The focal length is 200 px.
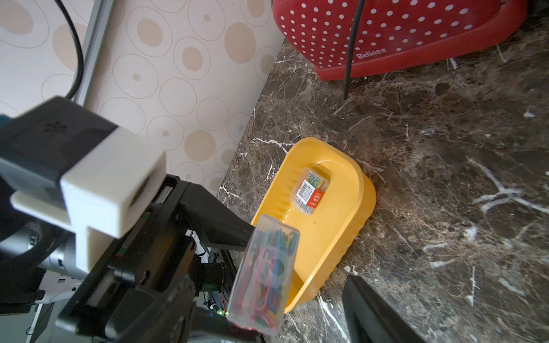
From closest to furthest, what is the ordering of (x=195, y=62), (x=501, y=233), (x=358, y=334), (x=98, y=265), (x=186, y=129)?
(x=358, y=334), (x=98, y=265), (x=501, y=233), (x=195, y=62), (x=186, y=129)

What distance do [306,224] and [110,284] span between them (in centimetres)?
30.4

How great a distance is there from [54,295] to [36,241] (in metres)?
0.31

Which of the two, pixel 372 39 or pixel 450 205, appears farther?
pixel 372 39

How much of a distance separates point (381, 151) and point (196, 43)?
22.18 inches

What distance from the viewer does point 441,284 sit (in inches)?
8.78

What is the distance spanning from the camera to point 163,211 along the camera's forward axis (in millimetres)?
141

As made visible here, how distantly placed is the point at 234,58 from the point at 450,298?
0.70 meters

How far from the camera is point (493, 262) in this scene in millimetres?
200

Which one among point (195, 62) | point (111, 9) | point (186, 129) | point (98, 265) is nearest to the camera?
point (98, 265)

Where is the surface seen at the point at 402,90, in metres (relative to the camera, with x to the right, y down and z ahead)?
(0.191, -0.114, 0.309)

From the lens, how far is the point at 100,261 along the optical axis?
0.380 feet

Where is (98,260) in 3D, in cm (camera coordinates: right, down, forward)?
(-10.5, 5.0, 11.8)

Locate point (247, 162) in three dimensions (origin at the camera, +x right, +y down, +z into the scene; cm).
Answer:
(-8.1, -2.4, 60.6)

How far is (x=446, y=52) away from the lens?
10.10 inches

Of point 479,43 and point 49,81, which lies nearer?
point 479,43

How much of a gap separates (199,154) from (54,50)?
40.1 centimetres

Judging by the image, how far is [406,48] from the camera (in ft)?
0.91

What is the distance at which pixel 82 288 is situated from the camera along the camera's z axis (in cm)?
10.7

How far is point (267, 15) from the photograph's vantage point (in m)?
0.64

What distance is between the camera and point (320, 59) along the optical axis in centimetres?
36.7

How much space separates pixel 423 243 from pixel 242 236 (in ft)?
0.73
